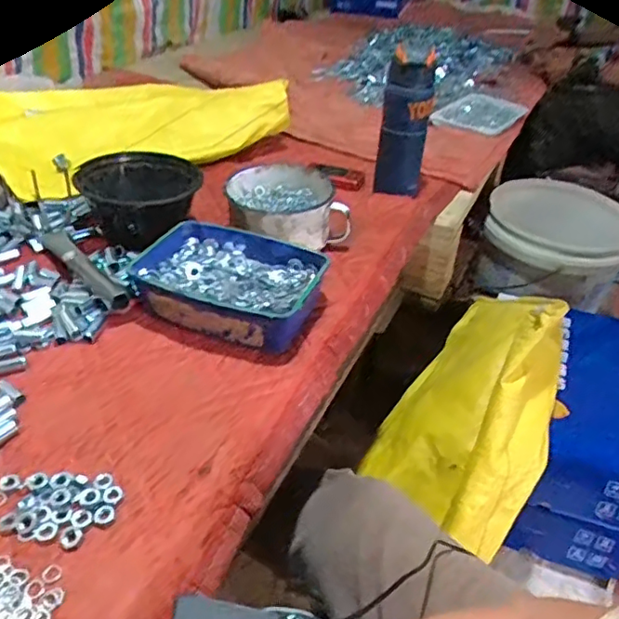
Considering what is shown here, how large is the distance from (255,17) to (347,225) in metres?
1.454

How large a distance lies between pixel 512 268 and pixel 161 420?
0.904 m

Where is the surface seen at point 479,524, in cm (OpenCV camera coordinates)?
(23.4, 29.7, 81.9)

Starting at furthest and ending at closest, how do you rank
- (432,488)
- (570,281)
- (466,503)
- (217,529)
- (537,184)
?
(537,184), (570,281), (432,488), (466,503), (217,529)

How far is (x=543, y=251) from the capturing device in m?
1.172

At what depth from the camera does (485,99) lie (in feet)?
4.498

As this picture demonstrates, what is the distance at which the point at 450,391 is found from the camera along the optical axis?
951 mm

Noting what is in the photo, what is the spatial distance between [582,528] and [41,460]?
809mm

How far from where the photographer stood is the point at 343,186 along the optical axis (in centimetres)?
93.9

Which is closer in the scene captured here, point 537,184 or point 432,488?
point 432,488

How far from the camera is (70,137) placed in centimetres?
104.3

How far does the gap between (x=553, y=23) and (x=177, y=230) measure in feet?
5.705

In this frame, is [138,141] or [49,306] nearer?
[49,306]

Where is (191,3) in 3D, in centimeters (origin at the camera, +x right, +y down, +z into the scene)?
(-32.6, -85.0, 164.8)

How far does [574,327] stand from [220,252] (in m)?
0.695

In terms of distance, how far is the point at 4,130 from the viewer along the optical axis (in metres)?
1.039

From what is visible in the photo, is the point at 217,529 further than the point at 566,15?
No

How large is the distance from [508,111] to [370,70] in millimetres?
373

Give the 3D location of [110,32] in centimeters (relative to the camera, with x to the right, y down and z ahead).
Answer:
(-48.4, -67.1, 144.0)

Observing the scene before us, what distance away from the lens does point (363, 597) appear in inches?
23.50

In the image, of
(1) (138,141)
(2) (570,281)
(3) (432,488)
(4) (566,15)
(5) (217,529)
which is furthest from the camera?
(4) (566,15)

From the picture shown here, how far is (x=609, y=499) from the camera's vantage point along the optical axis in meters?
0.883

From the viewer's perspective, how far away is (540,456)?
2.782 ft
